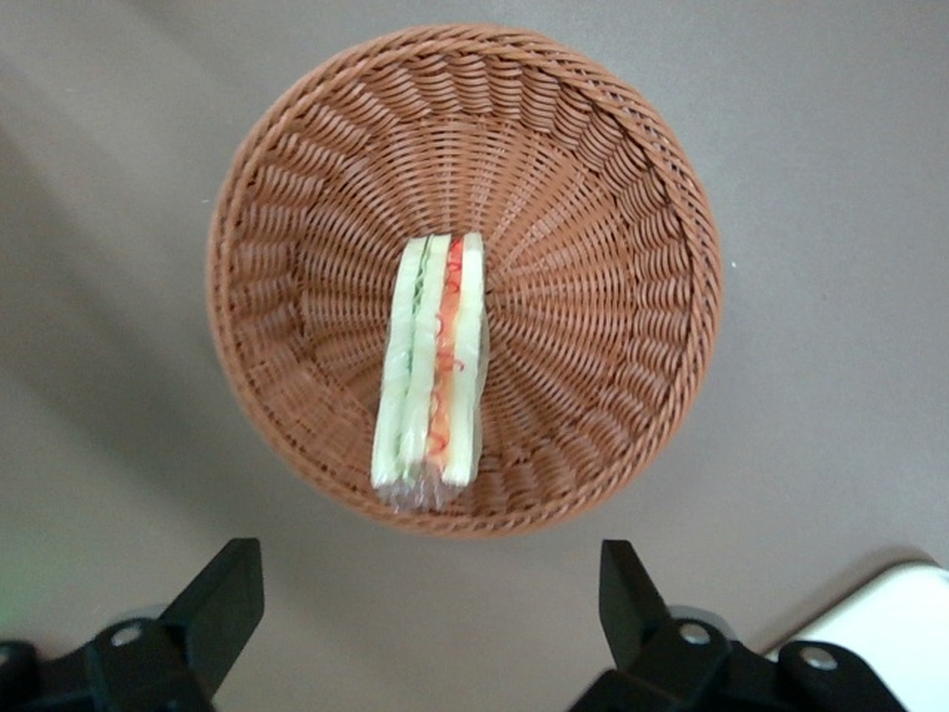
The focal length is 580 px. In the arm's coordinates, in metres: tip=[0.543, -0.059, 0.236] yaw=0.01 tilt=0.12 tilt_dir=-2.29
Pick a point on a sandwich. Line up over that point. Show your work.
Sandwich: at (432, 373)
Spot straight below the gripper: (474, 399)
Offset right in the picture ≈ -0.022 m
Offset up in the picture ≈ 0.012 m
Picture right, in the arm's axes = (cos(yaw), sin(yaw)) = (cos(0.01), sin(0.01)) = (1.000, 0.010)
Picture up, in the arm's axes = (-sin(yaw), cos(yaw)) = (-0.010, 1.000)
Move = offset right * picture right + offset up * picture up = -0.022 * (1.000, 0.010) + 0.012 * (-0.010, 1.000) = (-0.022, 0.012) m
New position = tip + move = (0.543, -0.059) + (-0.022, 0.012) = (0.521, -0.047) m
Distance to move = sqrt((-0.022)^2 + 0.012^2) = 0.025 m
Lined up already (within 0.02 m)? 0.025 >= 0.02, so no
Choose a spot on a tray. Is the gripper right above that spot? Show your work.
Tray: at (899, 623)
Spot straight below the gripper: (474, 399)
Offset right in the picture ≈ 0.303 m
Offset up in the picture ≈ -0.205 m
Picture right, in the arm's axes = (cos(yaw), sin(yaw)) = (cos(0.01), sin(0.01)) = (1.000, 0.010)
Picture up, in the arm's axes = (-sin(yaw), cos(yaw)) = (-0.010, 1.000)
Move = offset right * picture right + offset up * picture up = 0.303 * (1.000, 0.010) + (-0.205) * (-0.010, 1.000) = (0.305, -0.202) m
New position = tip + move = (0.543, -0.059) + (0.305, -0.202) = (0.848, -0.261) m
Distance to move = sqrt(0.305^2 + (-0.202)^2) = 0.366 m
Lined up (within 0.02 m)? 0.366 >= 0.02, so no
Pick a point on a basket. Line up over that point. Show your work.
Basket: at (625, 224)
Spot straight below the gripper: (474, 399)
Offset right in the picture ≈ 0.087 m
Offset up in the picture ≈ 0.083 m
Picture right, in the arm's axes = (cos(yaw), sin(yaw)) = (cos(0.01), sin(0.01)) = (1.000, 0.010)
Picture up, in the arm's axes = (-sin(yaw), cos(yaw)) = (-0.010, 1.000)
Move = offset right * picture right + offset up * picture up = 0.087 * (1.000, 0.010) + 0.083 * (-0.010, 1.000) = (0.086, 0.084) m
New position = tip + move = (0.543, -0.059) + (0.086, 0.084) = (0.629, 0.025) m
Distance to move = sqrt(0.086^2 + 0.084^2) = 0.120 m
Lined up already (within 0.02 m)? 0.120 >= 0.02, so no
